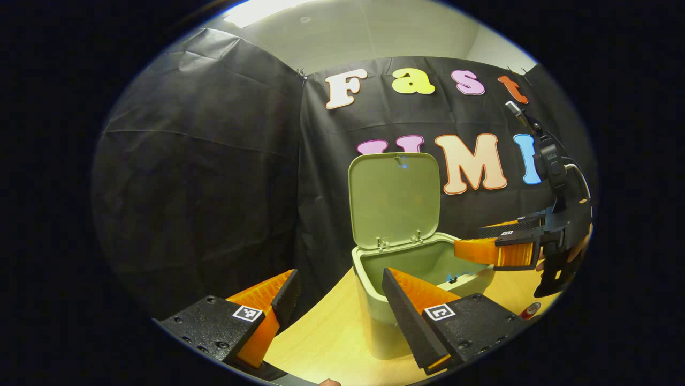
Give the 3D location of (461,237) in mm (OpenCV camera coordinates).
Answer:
(552, 227, 624)

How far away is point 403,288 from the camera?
0.099 m

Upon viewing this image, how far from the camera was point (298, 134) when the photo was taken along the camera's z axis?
2.849 ft

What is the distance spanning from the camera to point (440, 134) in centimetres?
63.1

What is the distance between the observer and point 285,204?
0.758 metres

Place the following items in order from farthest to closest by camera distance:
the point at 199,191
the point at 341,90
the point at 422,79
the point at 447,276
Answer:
1. the point at 341,90
2. the point at 422,79
3. the point at 199,191
4. the point at 447,276

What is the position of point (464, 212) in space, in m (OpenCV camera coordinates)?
(0.548, 0.090, 0.611)

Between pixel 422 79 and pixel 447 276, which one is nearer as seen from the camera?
pixel 447 276

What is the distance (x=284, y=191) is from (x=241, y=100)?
49.8 cm

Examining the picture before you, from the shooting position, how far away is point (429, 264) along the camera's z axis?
0.331 m

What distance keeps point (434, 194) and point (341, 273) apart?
2.658 ft

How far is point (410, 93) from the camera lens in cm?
66.5

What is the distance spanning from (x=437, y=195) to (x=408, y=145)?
0.464 m

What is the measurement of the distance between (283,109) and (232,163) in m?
0.452

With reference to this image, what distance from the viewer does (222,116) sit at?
0.391 metres

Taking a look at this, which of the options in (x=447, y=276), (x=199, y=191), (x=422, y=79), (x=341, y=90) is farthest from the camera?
(x=341, y=90)

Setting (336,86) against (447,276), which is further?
(336,86)

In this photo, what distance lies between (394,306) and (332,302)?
47.6cm

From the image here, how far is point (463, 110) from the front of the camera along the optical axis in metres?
0.568

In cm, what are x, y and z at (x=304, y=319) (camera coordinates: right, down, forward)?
(-11.1, 41.4, 35.7)

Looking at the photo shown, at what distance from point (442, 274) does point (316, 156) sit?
0.812 metres

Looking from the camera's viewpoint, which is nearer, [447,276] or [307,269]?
[447,276]

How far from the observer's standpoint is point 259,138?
574mm
